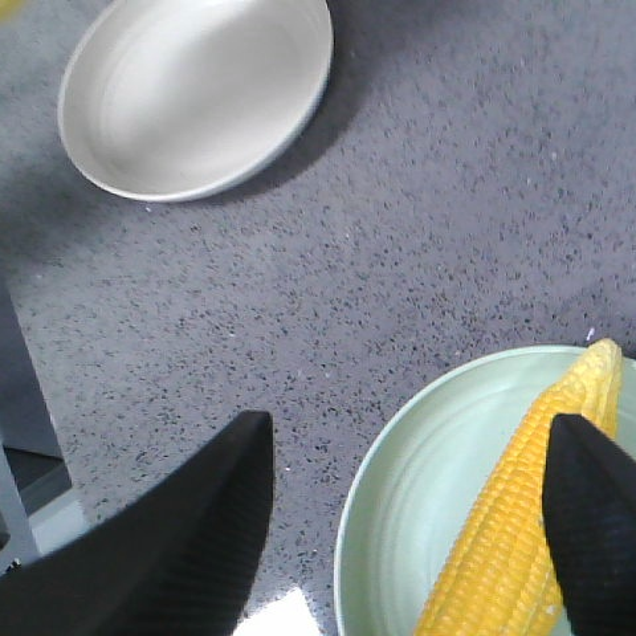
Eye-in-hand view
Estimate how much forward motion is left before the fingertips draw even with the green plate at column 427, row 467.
~16.2 cm
